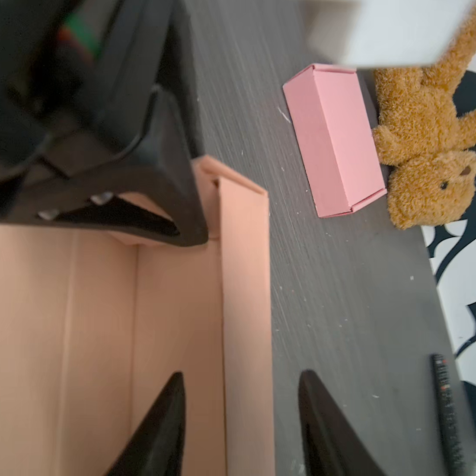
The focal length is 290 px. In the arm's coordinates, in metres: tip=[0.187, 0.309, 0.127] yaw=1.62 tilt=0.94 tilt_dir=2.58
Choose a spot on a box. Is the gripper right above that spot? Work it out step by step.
Box: pixel (322, 93)
Going straight down, the gripper lands at: (125, 345)
Offset right in the image ≈ 0.168 m
Offset up in the image ≈ 0.224 m
Image right, in the arm's axes = (cos(yaw), sin(yaw)) = (cos(1.62), sin(1.62)) = (-0.049, 0.999)
Image up, in the arm's axes = (-sin(yaw), cos(yaw)) = (-0.999, -0.049)
Move = offset right × image right + offset up × image up = 0.168 × (-0.049, 0.999) + 0.224 × (-0.999, -0.049) = (-0.232, 0.157) m
Target = tip + move = (0.187, 0.309) + (-0.232, 0.157) = (-0.045, 0.466) m
Distance to move = √((-0.232)² + 0.157²) = 0.280 m
Lined up (within 0.02 m)? 0.280 ≥ 0.02, so no
